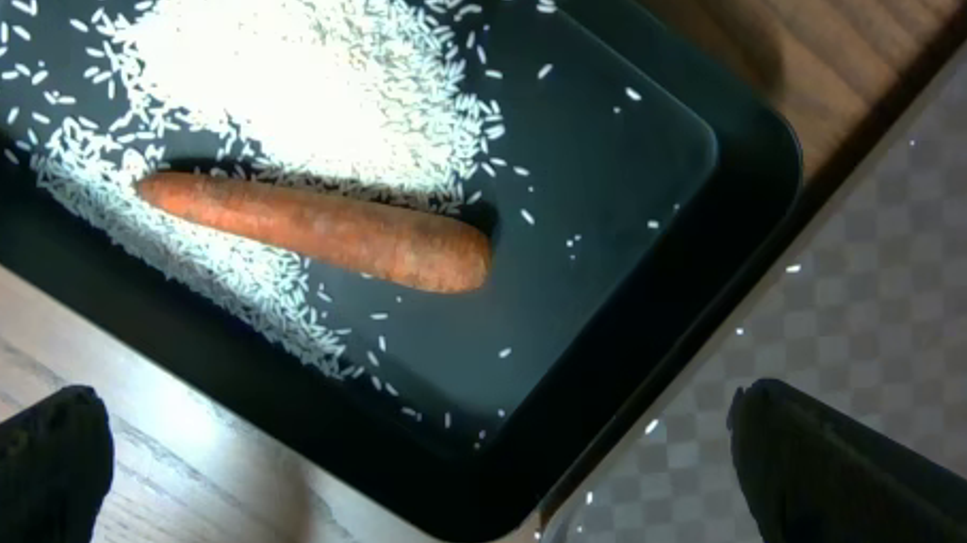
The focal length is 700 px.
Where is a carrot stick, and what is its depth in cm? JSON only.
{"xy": [414, 248], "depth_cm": 24.1}
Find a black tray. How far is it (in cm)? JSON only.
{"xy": [603, 311], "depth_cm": 26.8}
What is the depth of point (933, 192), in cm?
26.1
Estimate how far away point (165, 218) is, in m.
0.260
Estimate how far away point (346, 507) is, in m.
0.287
